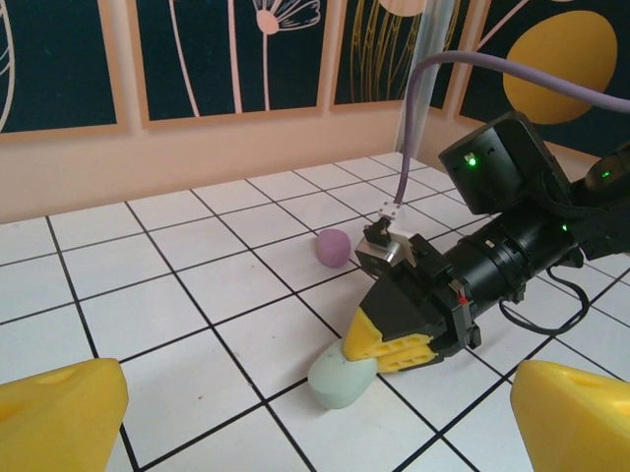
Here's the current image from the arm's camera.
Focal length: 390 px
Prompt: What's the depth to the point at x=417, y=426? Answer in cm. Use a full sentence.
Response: In camera coordinates, the point at x=417, y=426 has a depth of 31.1 centimetres.

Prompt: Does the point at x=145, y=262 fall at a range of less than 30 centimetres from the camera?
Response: nope

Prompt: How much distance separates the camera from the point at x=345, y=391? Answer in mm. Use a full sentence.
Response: Relative to the camera, the point at x=345, y=391 sits at a depth of 294 millimetres.

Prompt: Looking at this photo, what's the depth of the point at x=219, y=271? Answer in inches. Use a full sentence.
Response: From the lens, the point at x=219, y=271 is about 17.9 inches away.

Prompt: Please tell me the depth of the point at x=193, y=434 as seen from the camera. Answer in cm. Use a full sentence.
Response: Seen from the camera, the point at x=193, y=434 lies at a depth of 28.6 centimetres.

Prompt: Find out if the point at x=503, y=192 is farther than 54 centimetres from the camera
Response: nope

